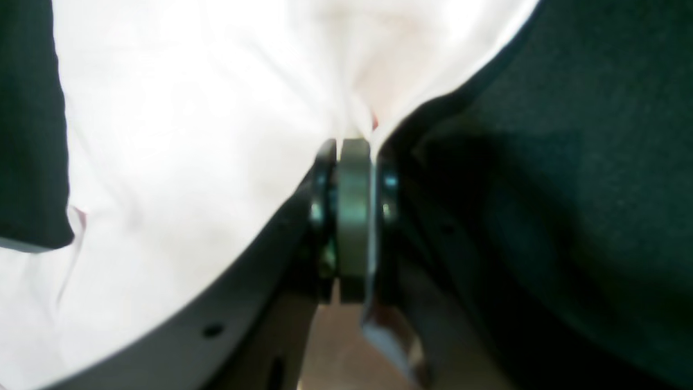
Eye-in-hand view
closer to camera (pixel (55,136) vs pixel (156,143))	pixel (156,143)
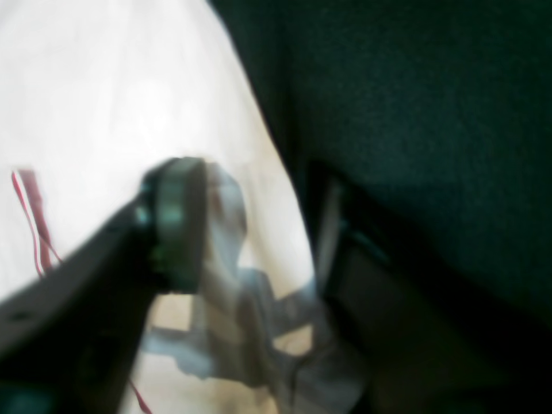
closer to camera (pixel (299,68) vs pixel (54,232))	pixel (299,68)
